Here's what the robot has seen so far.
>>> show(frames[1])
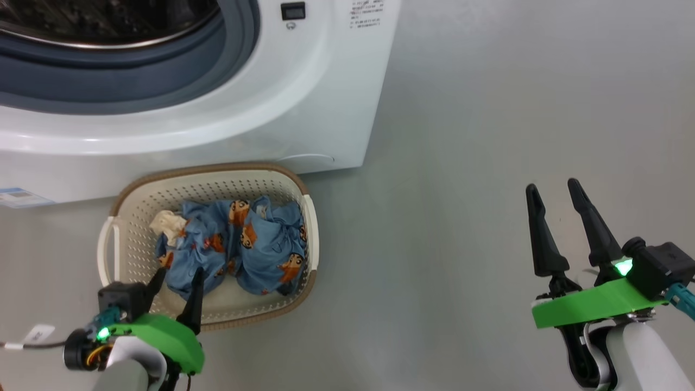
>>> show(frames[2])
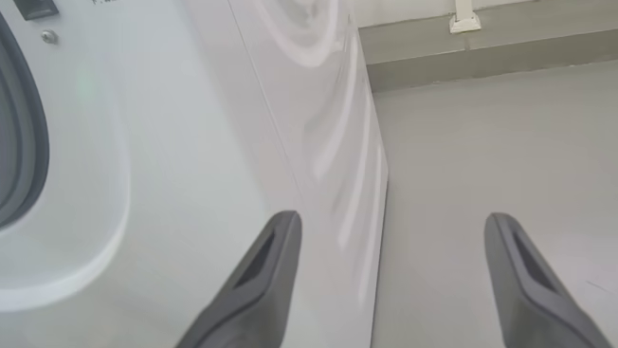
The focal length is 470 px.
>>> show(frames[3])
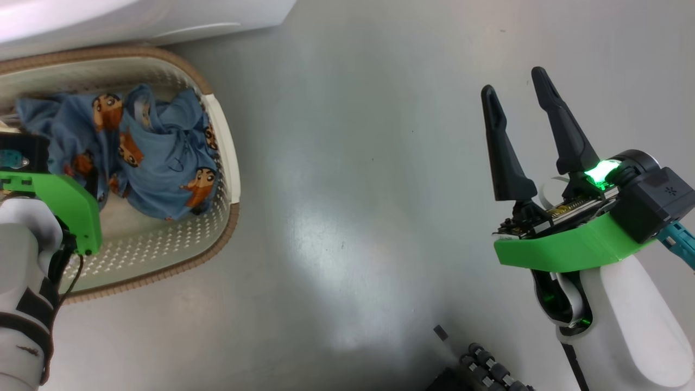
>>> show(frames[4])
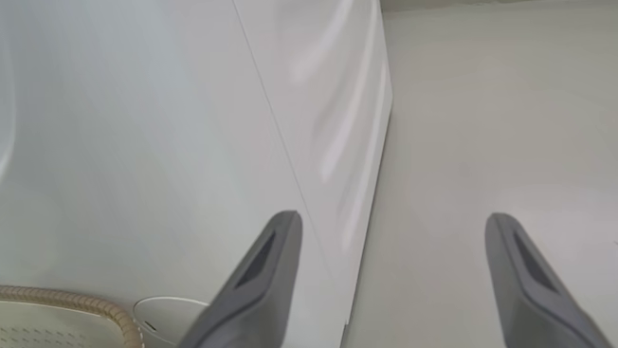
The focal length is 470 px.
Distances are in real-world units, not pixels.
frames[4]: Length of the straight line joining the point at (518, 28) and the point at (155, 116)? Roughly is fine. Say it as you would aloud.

Thirty-one inches.

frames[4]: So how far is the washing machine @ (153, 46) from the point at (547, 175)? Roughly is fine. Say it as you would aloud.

Twenty inches.

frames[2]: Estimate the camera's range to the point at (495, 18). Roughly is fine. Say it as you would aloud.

Forty-five inches.

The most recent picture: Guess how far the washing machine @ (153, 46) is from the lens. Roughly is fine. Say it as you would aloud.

Nine inches.

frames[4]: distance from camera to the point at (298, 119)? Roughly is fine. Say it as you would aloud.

Thirteen inches.

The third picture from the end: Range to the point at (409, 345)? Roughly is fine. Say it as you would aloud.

Twenty-two inches.

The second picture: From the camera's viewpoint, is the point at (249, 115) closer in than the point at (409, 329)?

Yes.

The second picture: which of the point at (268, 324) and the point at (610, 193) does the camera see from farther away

The point at (610, 193).

